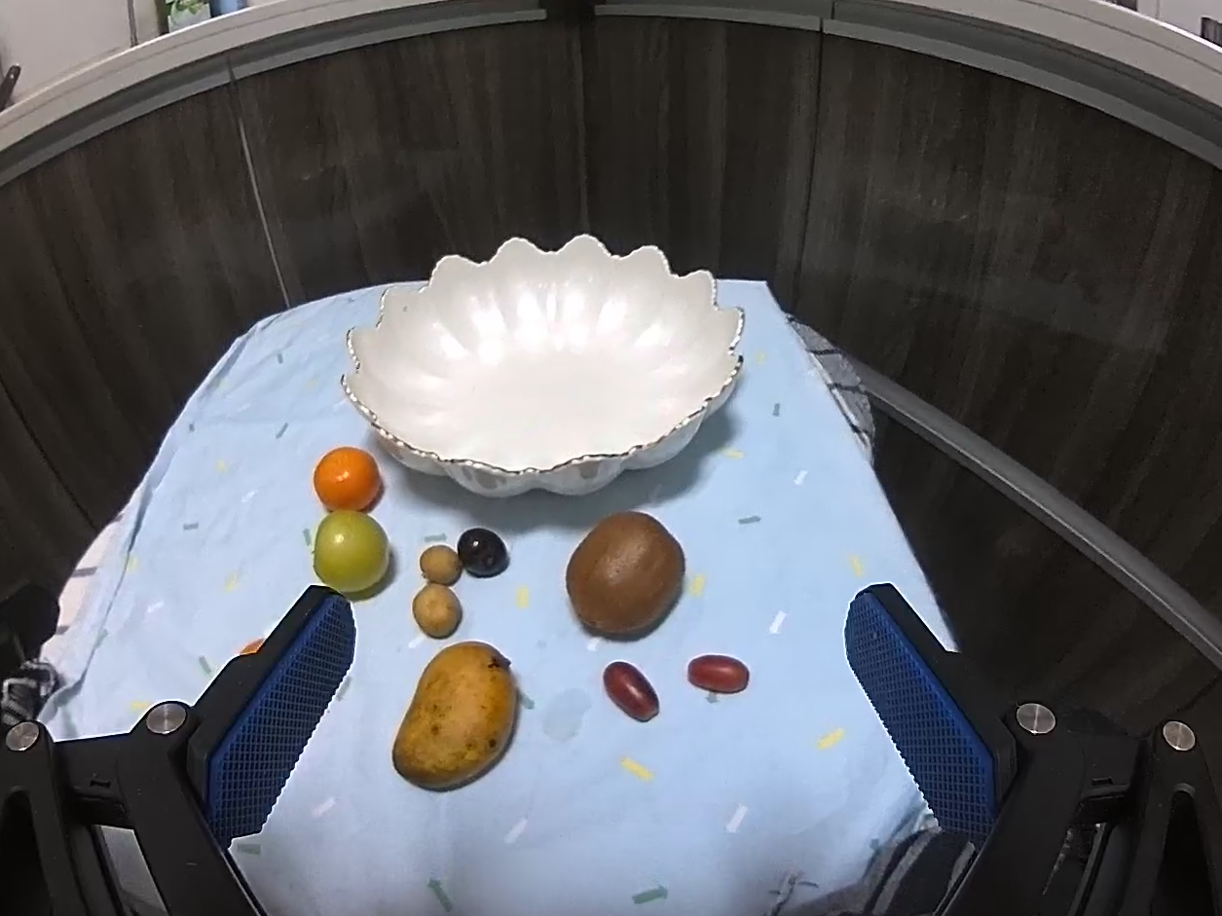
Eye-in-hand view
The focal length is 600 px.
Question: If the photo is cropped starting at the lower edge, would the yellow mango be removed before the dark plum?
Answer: Yes.

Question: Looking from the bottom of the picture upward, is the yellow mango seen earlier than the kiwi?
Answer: Yes.

